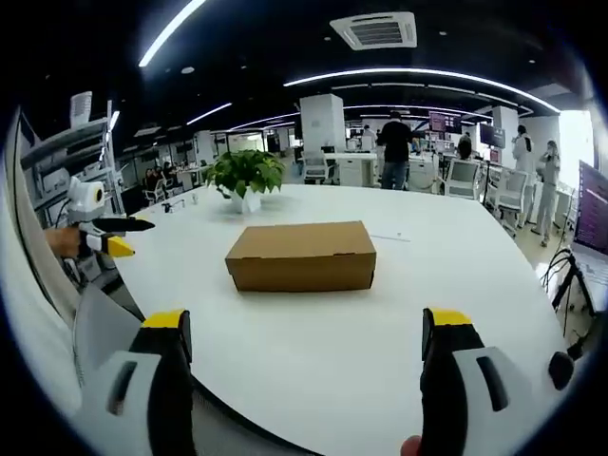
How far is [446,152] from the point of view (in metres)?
2.53

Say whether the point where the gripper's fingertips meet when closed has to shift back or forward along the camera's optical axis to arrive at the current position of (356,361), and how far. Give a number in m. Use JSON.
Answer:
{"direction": "forward", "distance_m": 0.112}

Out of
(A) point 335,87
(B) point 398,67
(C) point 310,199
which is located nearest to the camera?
(C) point 310,199

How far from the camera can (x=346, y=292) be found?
388 millimetres

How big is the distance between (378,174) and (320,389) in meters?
3.34

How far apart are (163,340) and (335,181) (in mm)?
3654

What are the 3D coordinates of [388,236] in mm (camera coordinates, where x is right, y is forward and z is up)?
(261, 589, -35)

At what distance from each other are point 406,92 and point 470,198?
4.18 metres

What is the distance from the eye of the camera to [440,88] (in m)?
3.36

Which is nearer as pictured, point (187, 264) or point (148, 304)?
point (148, 304)

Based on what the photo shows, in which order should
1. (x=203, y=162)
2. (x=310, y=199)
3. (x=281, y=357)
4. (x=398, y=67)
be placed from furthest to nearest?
(x=203, y=162)
(x=398, y=67)
(x=310, y=199)
(x=281, y=357)

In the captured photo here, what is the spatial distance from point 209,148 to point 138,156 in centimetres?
247.8

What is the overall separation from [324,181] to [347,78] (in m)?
2.95

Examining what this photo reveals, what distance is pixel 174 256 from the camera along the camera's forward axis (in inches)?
22.61

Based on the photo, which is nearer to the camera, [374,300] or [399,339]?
[399,339]

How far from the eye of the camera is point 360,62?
2.84m

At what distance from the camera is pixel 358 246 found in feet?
1.23

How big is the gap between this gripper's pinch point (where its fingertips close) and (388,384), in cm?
20.4

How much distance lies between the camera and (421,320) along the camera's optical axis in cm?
28.3

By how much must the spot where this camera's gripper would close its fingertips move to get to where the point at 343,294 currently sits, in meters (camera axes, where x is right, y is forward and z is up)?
(0.067, 0.255, -0.086)

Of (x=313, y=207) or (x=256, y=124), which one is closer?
(x=313, y=207)

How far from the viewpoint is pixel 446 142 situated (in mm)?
2505

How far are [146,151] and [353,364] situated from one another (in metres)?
7.07

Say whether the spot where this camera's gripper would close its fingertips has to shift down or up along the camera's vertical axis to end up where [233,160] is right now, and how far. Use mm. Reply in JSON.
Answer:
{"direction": "up", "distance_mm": 323}

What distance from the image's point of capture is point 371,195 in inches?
39.56

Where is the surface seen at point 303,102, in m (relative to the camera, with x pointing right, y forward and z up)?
(-0.032, 5.085, 3.599)

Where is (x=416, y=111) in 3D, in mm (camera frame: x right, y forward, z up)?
(3439, 4728, 3485)
